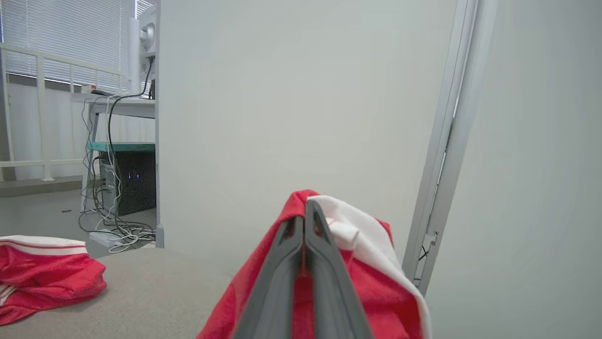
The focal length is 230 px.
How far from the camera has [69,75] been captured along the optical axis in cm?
182.0

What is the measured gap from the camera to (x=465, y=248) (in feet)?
1.653

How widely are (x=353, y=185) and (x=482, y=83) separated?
0.334 m

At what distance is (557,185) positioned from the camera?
41.6cm

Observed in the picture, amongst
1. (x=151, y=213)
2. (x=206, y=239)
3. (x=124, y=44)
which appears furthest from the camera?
(x=124, y=44)

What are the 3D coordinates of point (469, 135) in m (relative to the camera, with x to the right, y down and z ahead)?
(0.348, -0.108, 0.474)

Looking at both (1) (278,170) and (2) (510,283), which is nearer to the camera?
(2) (510,283)

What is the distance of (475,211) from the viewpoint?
48.7 cm

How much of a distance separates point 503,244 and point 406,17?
0.522m

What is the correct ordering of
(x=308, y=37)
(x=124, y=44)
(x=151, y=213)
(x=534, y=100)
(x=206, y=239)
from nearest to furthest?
(x=534, y=100)
(x=308, y=37)
(x=206, y=239)
(x=151, y=213)
(x=124, y=44)

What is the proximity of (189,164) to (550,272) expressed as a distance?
3.423 ft

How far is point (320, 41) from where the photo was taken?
0.581 meters

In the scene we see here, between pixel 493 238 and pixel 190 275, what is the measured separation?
2.084ft

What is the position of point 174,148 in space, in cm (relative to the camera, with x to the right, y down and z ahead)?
(-49.2, -15.4, 89.6)

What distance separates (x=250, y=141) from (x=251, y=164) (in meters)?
0.070

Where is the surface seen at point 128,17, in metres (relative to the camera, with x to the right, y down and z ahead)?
(-1.697, -1.673, 2.199)

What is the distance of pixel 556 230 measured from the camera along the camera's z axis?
0.424m

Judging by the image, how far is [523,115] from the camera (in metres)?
0.427

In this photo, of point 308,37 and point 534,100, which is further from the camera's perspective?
point 308,37

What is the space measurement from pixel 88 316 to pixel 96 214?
4.754 feet

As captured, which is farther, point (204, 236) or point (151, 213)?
point (151, 213)

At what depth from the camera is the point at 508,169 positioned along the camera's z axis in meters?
0.450

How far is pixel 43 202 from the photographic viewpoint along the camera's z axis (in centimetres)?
146.9
